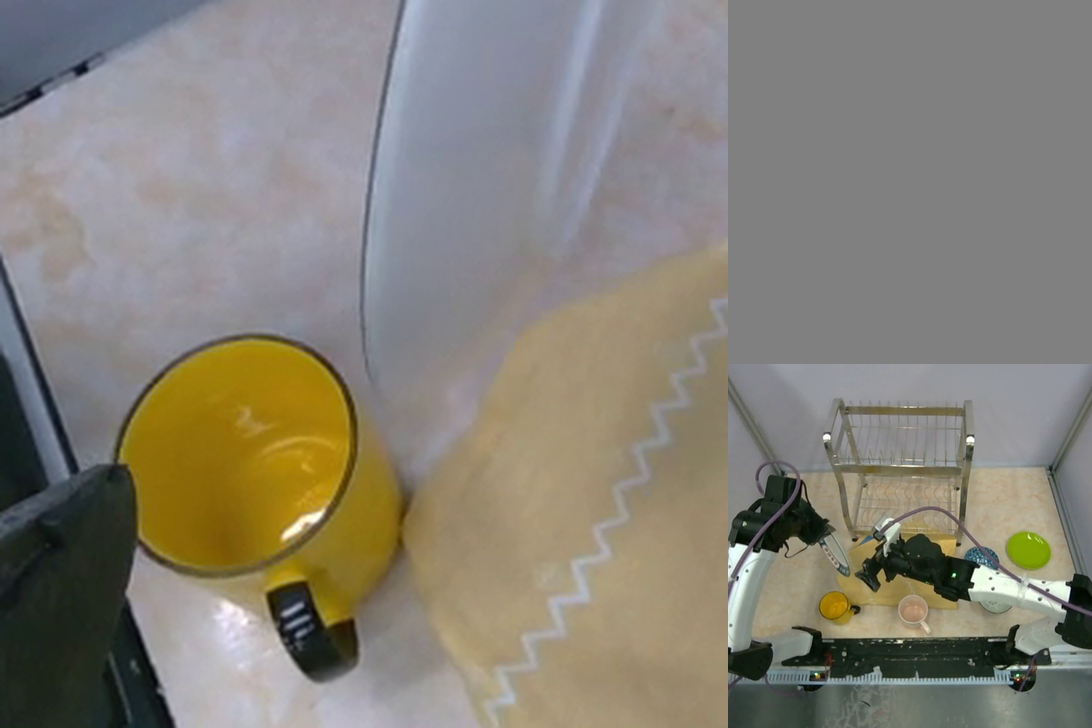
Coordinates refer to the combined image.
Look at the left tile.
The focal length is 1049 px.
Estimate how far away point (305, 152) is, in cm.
51.8
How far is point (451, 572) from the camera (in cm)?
39.6
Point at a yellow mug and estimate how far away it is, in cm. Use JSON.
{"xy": [246, 456], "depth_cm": 41.2}
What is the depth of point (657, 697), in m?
0.36
